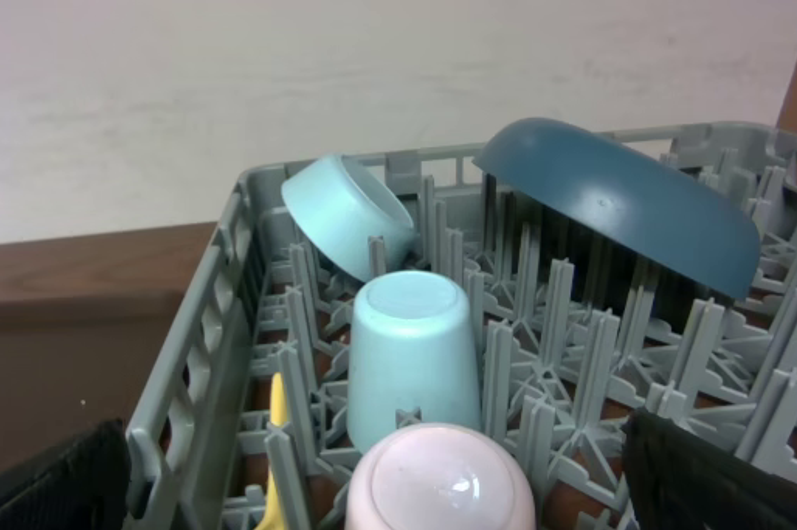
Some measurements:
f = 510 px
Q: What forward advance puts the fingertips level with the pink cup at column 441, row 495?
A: 0.039 metres
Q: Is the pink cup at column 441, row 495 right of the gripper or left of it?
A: Right
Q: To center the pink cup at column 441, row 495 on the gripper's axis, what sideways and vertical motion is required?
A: 0.023 metres to the right / 0.052 metres down
